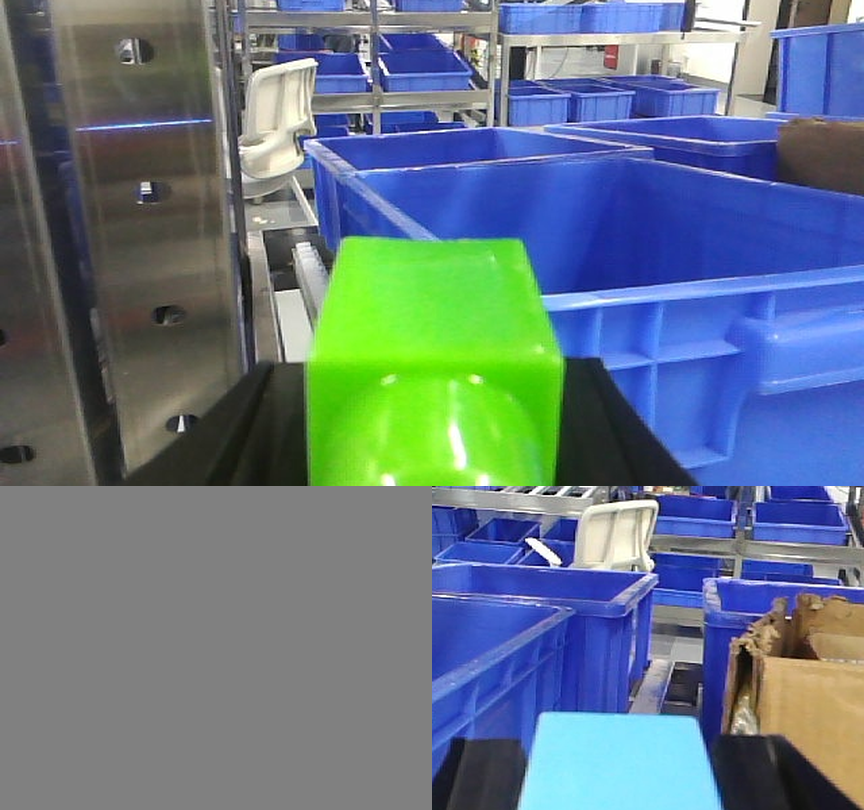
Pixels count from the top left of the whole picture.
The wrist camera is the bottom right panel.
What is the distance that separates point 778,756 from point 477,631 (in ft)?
1.912

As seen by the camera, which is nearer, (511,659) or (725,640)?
(511,659)

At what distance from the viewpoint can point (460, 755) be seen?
4.20 inches

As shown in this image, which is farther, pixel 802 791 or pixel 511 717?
pixel 511 717

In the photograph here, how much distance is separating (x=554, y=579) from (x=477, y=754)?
0.934 m

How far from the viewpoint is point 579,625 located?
67.3 centimetres

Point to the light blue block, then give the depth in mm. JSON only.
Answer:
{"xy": [623, 798], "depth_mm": 94}

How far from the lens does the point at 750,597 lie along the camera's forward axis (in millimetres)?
942

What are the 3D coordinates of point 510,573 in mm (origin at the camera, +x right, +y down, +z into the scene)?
(-224, -121, 1033)

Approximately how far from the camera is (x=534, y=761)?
10.1cm

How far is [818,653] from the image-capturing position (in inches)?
23.17

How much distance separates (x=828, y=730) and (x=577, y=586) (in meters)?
0.717

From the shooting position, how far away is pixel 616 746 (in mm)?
106

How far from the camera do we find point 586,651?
674 mm

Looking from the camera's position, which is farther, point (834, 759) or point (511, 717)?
point (511, 717)

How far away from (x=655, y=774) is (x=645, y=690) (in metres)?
0.811

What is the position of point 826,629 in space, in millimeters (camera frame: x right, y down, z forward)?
(165, -18, 612)

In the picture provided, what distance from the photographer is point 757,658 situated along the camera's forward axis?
0.339 meters
